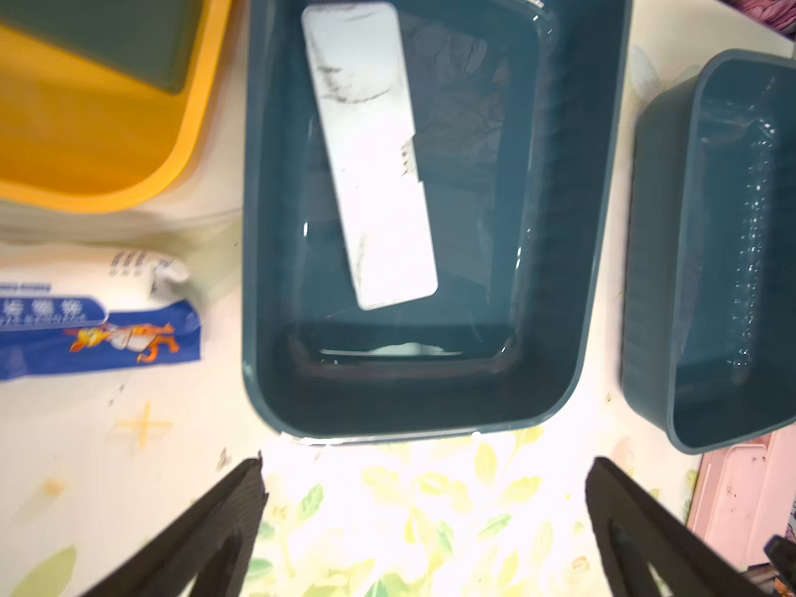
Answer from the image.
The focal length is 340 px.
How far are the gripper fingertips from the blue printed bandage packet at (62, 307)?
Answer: 22.9 cm in a straight line.
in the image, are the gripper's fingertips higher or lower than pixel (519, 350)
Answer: The gripper's fingertips are lower in the image.
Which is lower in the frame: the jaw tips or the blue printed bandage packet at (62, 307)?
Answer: In the frame, the jaw tips appear lower than the blue printed bandage packet at (62, 307).
